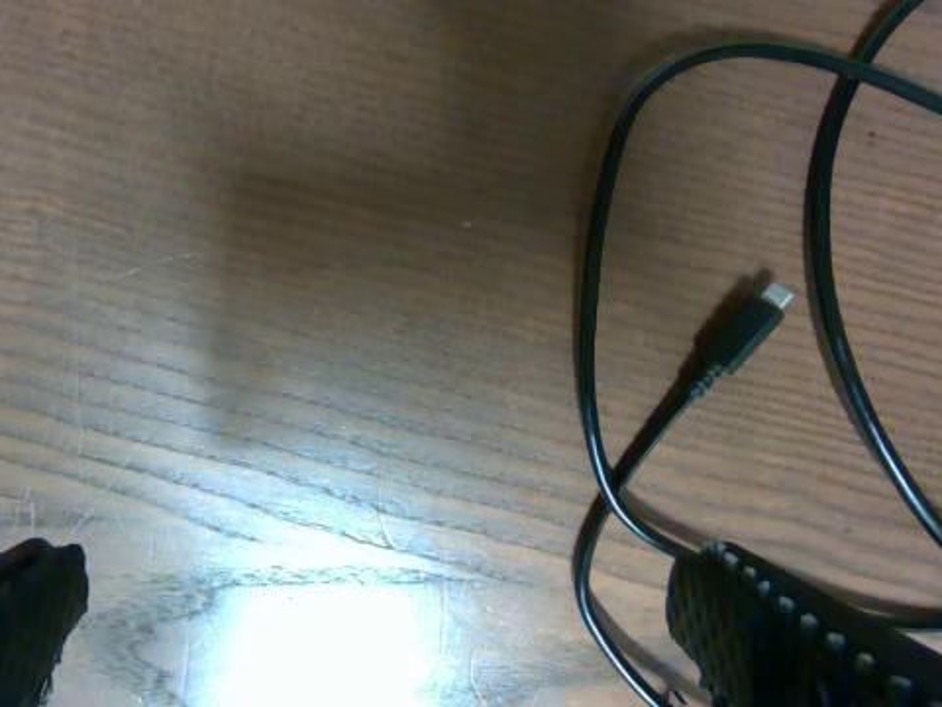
I'm aiming for the small black plug at pixel (740,334): left or right from here?
(a) right
(b) left
=> a
